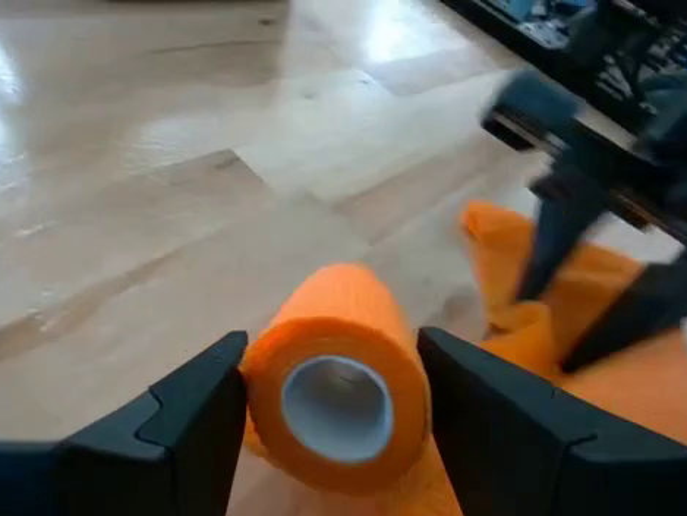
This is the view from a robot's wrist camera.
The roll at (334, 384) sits 1.8 centimeters from the gripper's fingertips.
